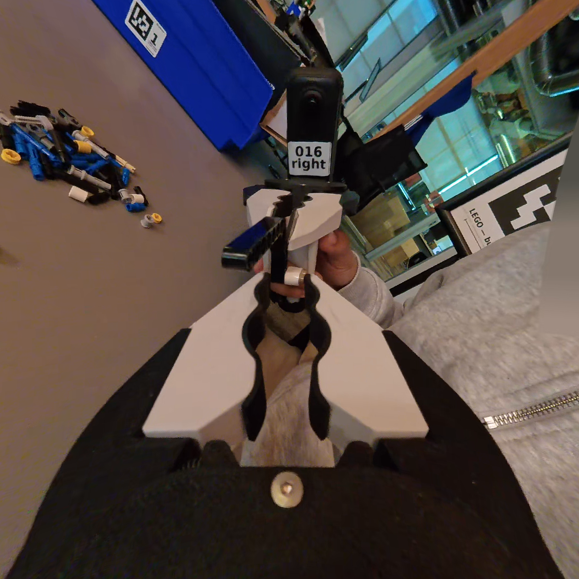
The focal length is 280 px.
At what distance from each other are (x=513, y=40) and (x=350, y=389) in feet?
10.07

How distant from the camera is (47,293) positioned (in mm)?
144

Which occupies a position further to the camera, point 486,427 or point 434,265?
point 434,265

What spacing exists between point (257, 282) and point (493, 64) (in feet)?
9.82

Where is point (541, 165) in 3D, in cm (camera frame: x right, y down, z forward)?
(50.0, -24.1, 55.4)

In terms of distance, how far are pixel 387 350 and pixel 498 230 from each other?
67.9cm

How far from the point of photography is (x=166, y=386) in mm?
73

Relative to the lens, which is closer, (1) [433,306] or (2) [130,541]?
(2) [130,541]

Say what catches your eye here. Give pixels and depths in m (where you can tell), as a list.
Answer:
- small white pin [295, 275]: 0.151 m
- bench [87, 293]: 0.159 m
- black beam assembly [278, 243]

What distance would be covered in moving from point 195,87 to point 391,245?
3.93 m

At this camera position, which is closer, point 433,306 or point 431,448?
point 431,448

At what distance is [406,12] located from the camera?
199.48 inches

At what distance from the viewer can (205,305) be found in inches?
8.81

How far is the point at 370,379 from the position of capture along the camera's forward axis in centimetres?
7.5

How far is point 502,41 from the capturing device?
2.04 m

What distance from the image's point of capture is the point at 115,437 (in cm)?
6.1

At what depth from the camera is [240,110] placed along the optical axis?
0.34 metres

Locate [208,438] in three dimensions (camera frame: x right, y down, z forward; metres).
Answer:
(-0.019, 0.034, 0.062)
